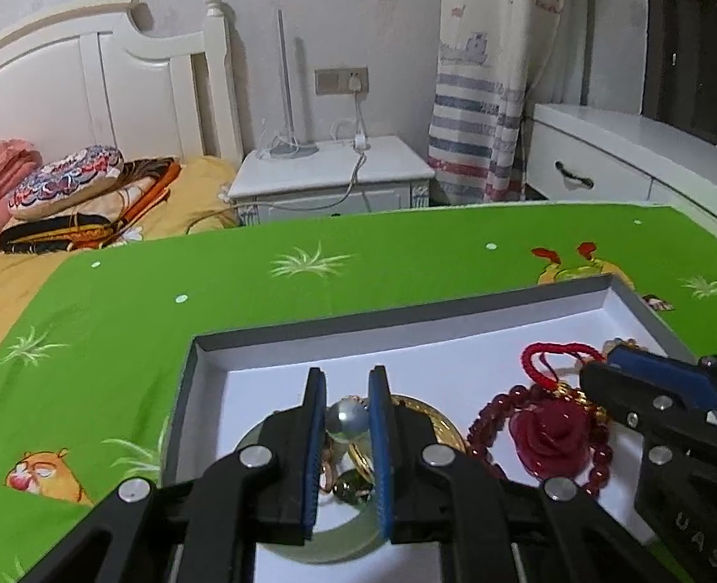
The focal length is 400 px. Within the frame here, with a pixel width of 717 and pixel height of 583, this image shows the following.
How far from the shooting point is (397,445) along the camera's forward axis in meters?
0.082

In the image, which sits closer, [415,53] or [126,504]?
[126,504]

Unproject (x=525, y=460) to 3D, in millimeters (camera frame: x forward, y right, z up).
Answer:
(167, 80, -81)

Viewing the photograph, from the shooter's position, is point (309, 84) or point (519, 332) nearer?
point (519, 332)

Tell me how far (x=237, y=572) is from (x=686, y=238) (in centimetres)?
52.7

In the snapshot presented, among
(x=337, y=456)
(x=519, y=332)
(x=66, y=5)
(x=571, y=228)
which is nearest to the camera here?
(x=337, y=456)

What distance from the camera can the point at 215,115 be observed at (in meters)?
1.137

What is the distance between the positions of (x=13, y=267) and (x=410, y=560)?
1.076m

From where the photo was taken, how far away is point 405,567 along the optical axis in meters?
0.138

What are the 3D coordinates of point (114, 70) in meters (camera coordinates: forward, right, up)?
(0.974, -0.795, 0.722)

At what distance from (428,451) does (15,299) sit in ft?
2.936

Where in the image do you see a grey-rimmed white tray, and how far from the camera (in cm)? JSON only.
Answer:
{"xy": [414, 314], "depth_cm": 23.5}

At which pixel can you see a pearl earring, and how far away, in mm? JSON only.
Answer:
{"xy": [348, 418], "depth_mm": 111}

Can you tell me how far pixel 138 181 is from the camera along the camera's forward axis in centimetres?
95.6

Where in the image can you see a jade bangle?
(337,546)

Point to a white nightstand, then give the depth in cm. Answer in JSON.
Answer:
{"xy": [330, 178], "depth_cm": 96.3}

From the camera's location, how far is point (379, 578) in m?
0.134

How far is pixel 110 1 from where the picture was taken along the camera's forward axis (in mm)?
815

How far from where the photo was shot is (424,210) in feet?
1.343

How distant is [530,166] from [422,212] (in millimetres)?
593

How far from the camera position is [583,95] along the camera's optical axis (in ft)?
2.609

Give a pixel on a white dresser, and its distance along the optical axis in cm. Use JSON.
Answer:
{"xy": [640, 168], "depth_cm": 49.6}
